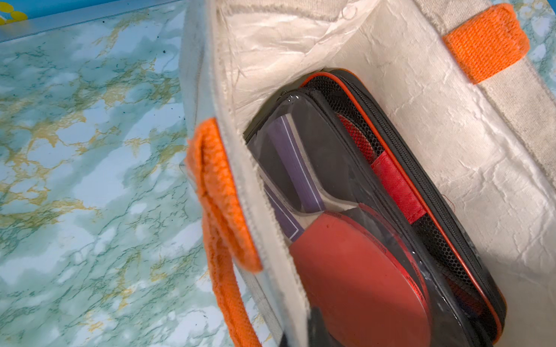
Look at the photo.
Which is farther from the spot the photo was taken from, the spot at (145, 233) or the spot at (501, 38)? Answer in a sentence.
The spot at (145, 233) is deeper.
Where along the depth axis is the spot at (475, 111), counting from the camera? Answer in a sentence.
I'd say 17.0 cm.
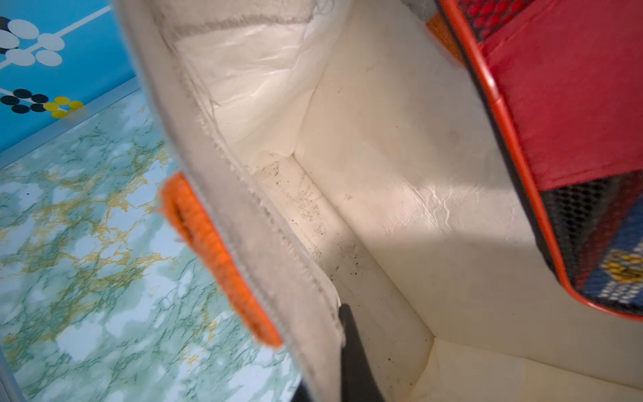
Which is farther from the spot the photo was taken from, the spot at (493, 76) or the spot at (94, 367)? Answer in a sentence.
The spot at (94, 367) is deeper.
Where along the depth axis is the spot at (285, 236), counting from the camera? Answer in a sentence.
I'd say 7.7 cm.
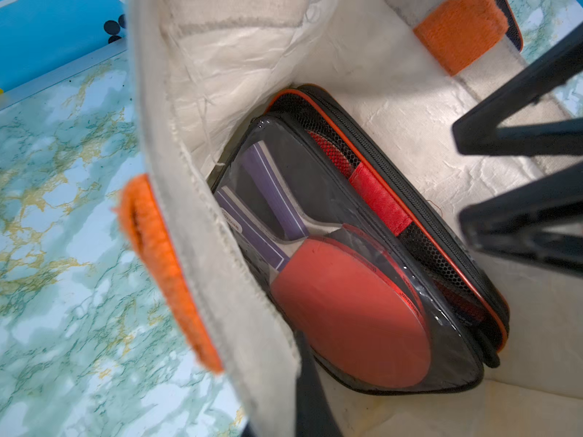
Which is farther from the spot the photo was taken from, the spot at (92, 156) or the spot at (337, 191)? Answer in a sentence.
The spot at (92, 156) is deeper.
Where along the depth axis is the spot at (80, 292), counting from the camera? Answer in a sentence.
I'd say 28.0 cm.
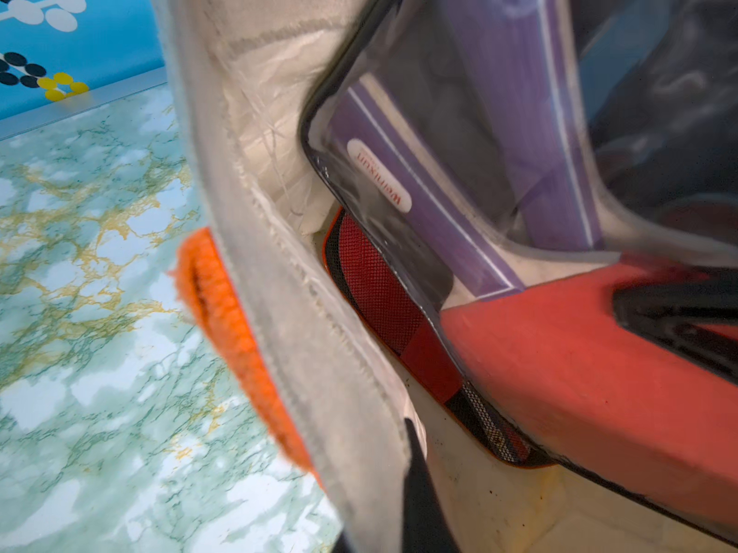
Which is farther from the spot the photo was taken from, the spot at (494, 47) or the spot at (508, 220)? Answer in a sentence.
The spot at (508, 220) is deeper.
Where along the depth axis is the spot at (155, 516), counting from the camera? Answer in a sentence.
I'd say 27.7 cm.
